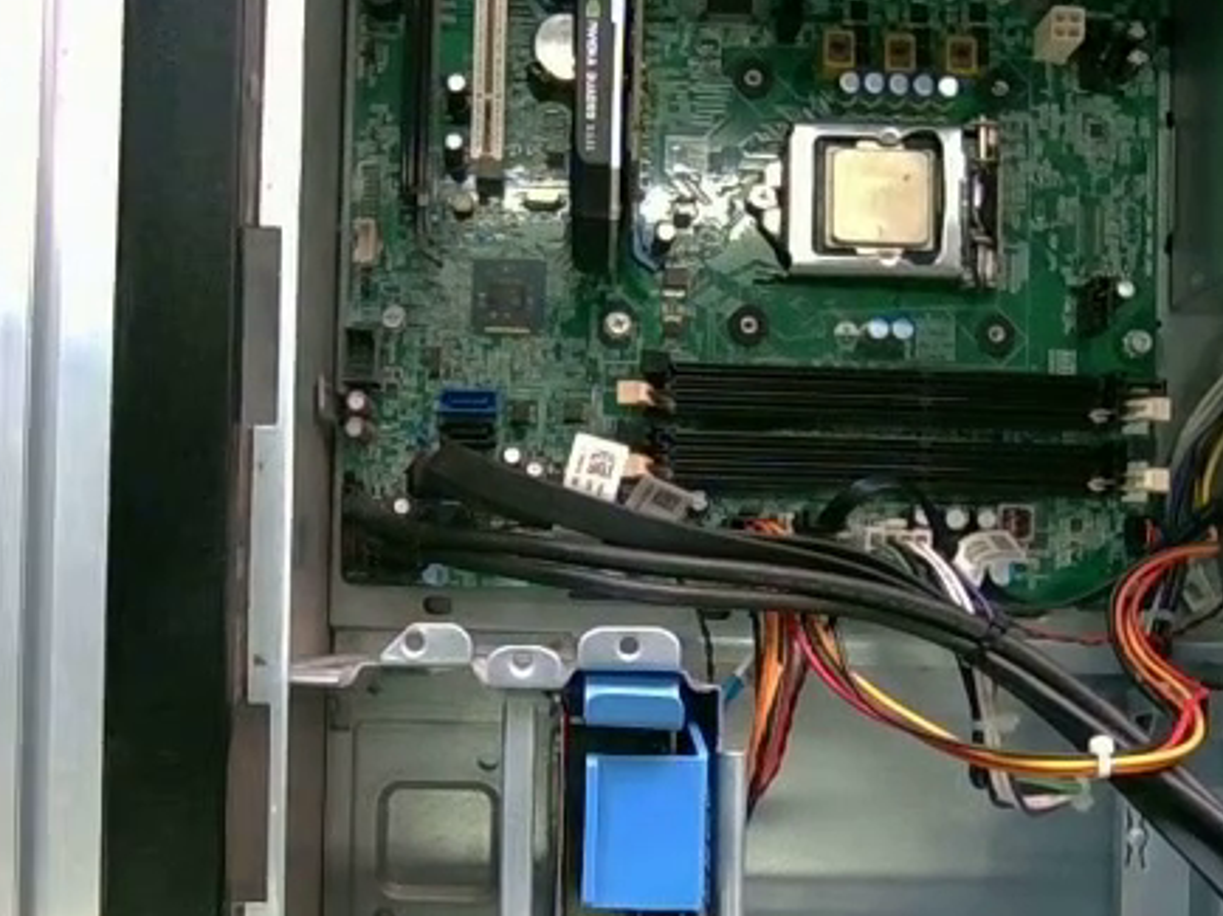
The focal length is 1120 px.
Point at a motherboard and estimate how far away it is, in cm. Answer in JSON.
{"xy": [739, 221], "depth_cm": 33.1}
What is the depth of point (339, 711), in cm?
33.9
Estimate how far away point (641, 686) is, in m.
0.188
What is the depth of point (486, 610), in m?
0.334
